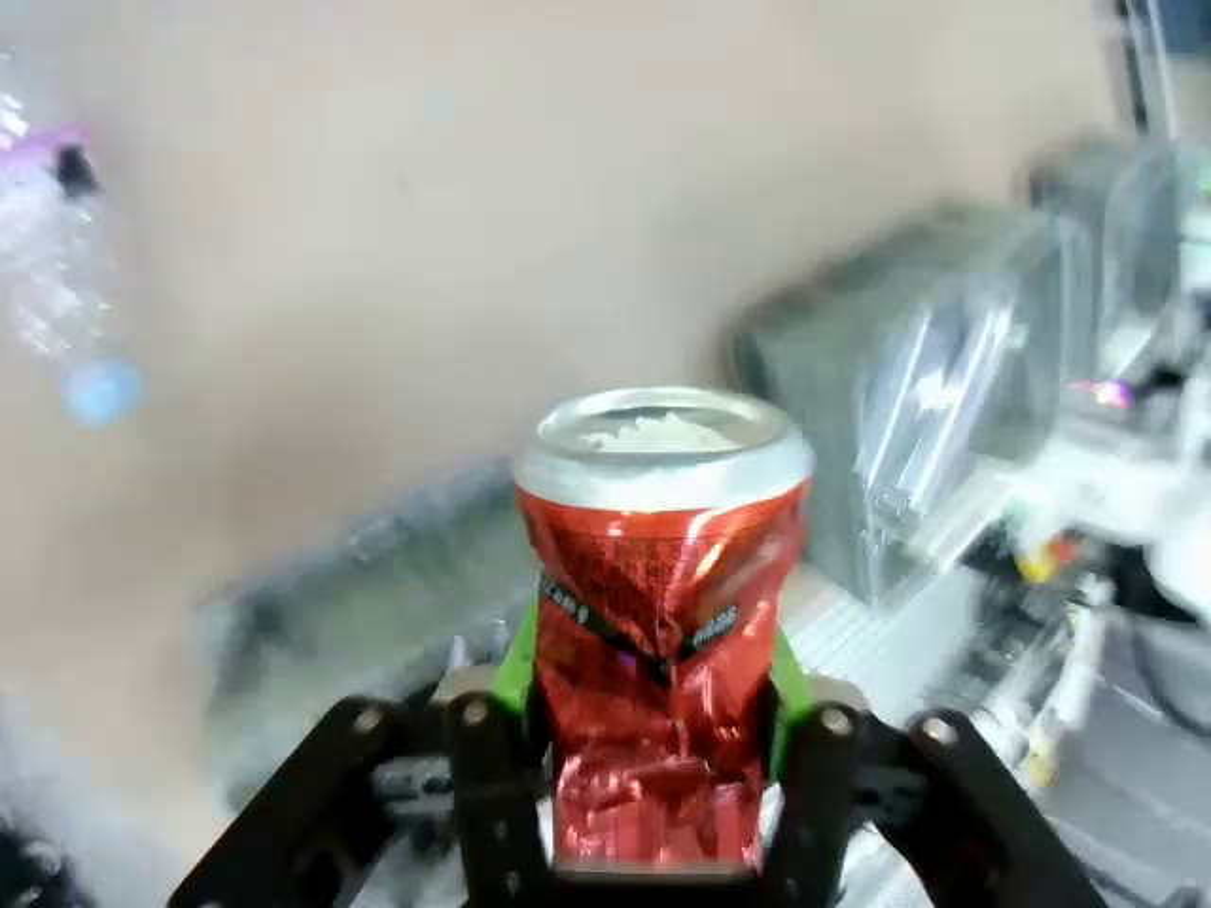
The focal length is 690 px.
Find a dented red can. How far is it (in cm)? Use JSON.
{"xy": [663, 496], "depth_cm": 9.8}
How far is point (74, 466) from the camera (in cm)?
25.8
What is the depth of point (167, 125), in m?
0.233
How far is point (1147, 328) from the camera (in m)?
0.618
